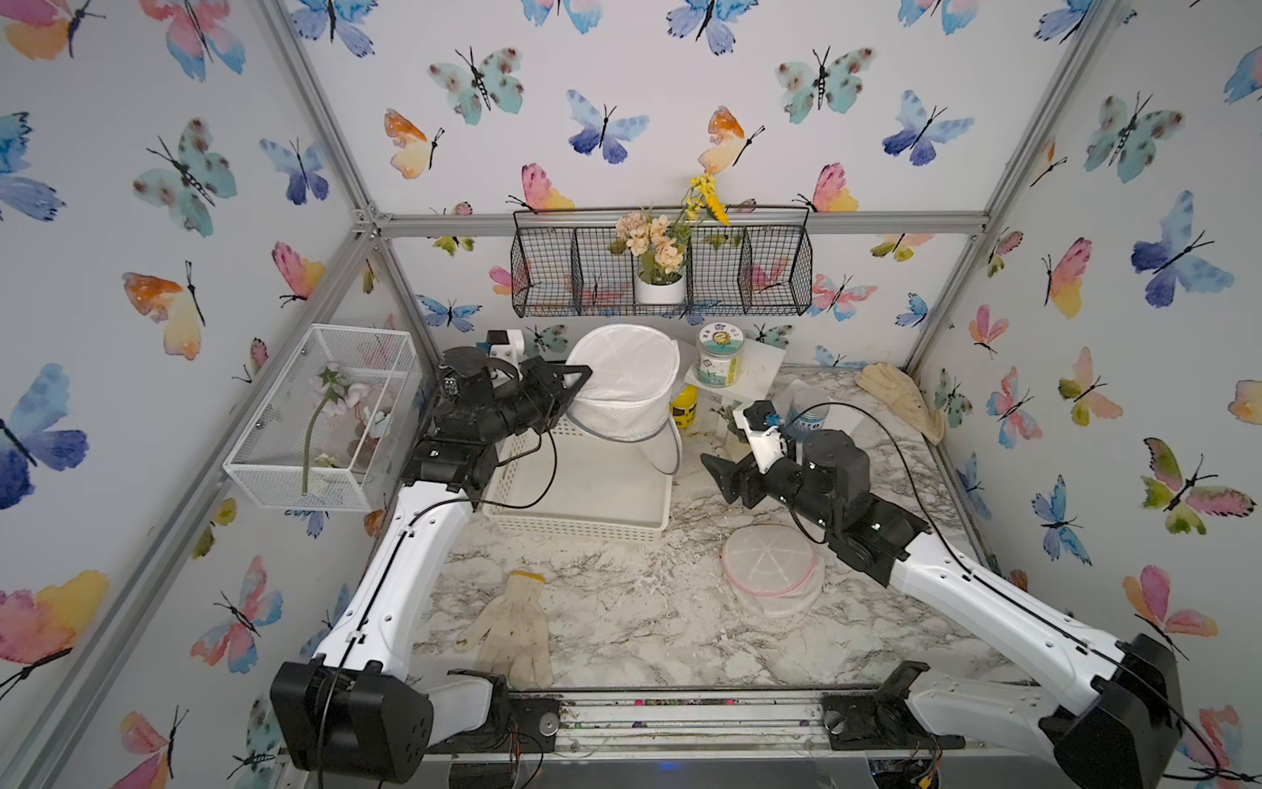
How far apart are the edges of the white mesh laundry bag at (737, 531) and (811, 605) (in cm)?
17.9
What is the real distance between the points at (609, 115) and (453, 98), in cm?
25.5
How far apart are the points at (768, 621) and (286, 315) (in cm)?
92.9
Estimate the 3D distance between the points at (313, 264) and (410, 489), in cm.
58.6
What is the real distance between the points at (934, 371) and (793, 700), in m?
0.833
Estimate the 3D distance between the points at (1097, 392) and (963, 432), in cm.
36.4
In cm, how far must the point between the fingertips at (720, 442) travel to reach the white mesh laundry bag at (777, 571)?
27.4
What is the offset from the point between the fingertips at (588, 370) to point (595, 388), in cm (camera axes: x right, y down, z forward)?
1.1, 2.6, -1.0
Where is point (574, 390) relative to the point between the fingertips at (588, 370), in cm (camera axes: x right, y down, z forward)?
-1.4, 3.1, -4.6
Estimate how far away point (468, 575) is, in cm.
90.4
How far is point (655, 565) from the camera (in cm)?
91.8
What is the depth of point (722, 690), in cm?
79.6
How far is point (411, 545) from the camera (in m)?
0.463
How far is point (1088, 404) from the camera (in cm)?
75.8
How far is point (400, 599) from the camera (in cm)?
43.2
